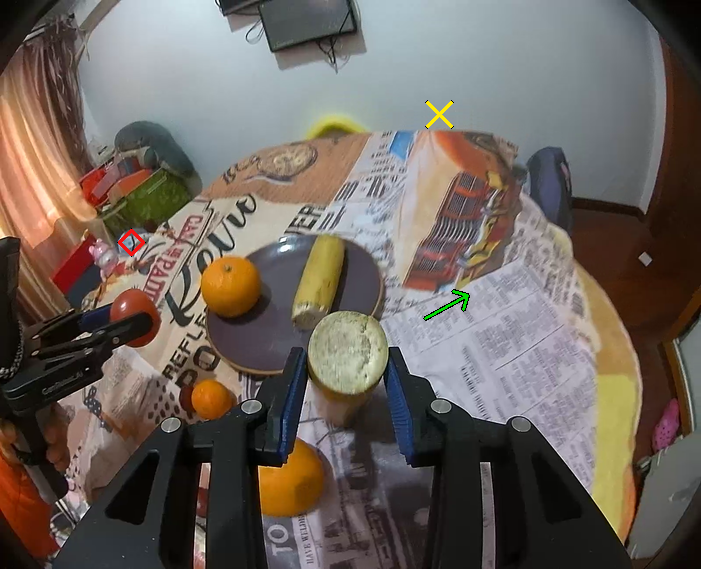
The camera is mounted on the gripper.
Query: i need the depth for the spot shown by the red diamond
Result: about 60 centimeters
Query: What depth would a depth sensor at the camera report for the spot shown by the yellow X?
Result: about 100 centimeters
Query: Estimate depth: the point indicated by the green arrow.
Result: about 24 centimeters
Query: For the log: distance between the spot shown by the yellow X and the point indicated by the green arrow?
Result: about 117 centimeters
